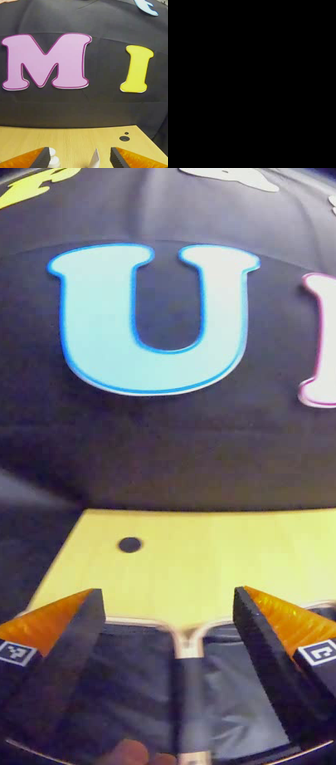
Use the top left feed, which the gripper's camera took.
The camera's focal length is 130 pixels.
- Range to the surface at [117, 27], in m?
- 0.529m
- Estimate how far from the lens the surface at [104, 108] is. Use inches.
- 24.9in
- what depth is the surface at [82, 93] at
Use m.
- 0.575m
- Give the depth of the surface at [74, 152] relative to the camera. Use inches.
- 18.1in
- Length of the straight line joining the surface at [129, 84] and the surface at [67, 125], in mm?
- 407mm
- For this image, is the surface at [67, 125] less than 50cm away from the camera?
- No
